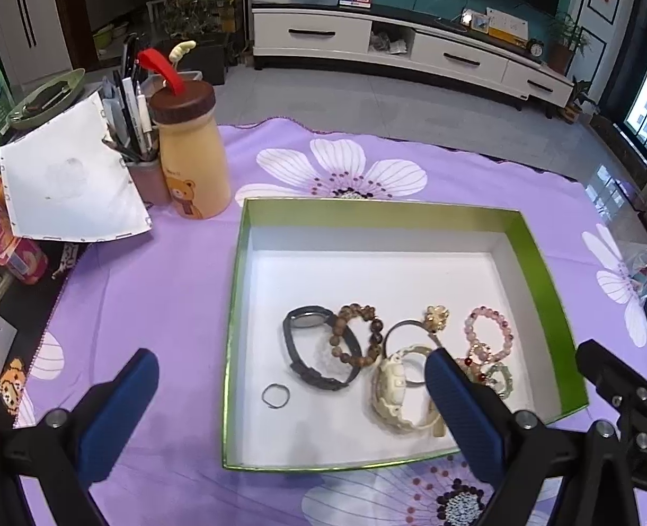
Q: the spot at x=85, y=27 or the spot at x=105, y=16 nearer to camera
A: the spot at x=85, y=27
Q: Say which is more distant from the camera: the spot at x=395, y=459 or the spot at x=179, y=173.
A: the spot at x=179, y=173
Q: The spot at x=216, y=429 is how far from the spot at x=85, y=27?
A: roughly 279.4cm
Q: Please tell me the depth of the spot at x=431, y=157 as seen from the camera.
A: roughly 44.8cm
